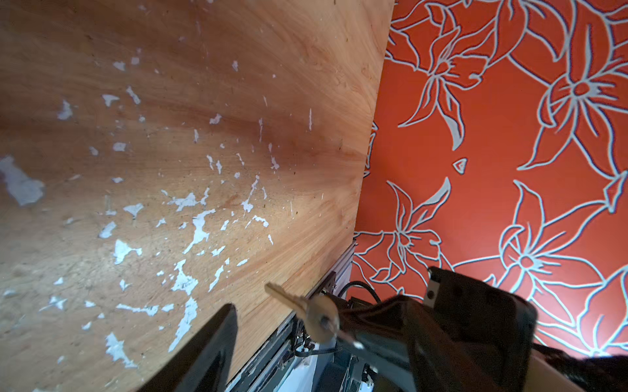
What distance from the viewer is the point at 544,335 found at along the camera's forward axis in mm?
575

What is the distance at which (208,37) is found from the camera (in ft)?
0.501

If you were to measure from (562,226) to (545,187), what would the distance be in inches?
3.77

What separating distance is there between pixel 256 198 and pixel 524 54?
73.4 centimetres

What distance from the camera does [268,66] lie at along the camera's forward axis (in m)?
0.211

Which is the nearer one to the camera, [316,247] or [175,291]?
[175,291]

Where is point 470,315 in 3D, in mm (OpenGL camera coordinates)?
(89, -71, -131)

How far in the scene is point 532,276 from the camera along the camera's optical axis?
575 mm

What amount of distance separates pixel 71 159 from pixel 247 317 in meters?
0.224

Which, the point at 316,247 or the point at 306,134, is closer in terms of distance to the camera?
the point at 306,134

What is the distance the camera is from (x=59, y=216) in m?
0.105

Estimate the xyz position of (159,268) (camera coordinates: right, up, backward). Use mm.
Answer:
(-112, -52, -153)

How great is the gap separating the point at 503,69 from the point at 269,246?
70.8cm

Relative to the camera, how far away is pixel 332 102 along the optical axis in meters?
0.361

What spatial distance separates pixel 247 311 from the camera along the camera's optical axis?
10.23 inches

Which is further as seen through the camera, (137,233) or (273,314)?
(273,314)

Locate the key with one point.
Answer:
(307, 308)

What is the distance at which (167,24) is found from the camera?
12.9 cm
